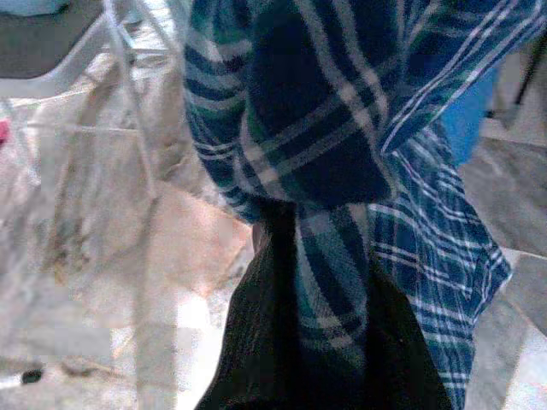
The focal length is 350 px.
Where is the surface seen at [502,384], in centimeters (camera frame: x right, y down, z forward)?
(42.7, 34.3, 64.9)

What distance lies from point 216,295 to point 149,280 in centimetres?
17.9

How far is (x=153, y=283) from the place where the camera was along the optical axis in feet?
2.789

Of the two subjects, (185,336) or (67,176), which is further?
(67,176)

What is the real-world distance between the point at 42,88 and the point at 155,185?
0.367 metres

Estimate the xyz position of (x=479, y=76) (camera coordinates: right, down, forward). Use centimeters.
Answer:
(5.4, -3.3, 9.1)

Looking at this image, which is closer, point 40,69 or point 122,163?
point 40,69

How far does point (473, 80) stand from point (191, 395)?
2.643 ft

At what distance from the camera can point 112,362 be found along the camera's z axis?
0.783 meters

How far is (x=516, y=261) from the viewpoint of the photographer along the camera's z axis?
0.740 meters

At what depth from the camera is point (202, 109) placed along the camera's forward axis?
79mm

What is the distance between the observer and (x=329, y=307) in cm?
5.7

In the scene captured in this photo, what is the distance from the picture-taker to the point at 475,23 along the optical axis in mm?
77

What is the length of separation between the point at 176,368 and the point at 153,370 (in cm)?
5.3

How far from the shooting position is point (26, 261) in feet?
3.062

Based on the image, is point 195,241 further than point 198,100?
Yes

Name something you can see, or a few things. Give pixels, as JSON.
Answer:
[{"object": "plaid cloth", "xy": [332, 172]}]

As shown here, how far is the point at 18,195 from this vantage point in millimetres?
1046
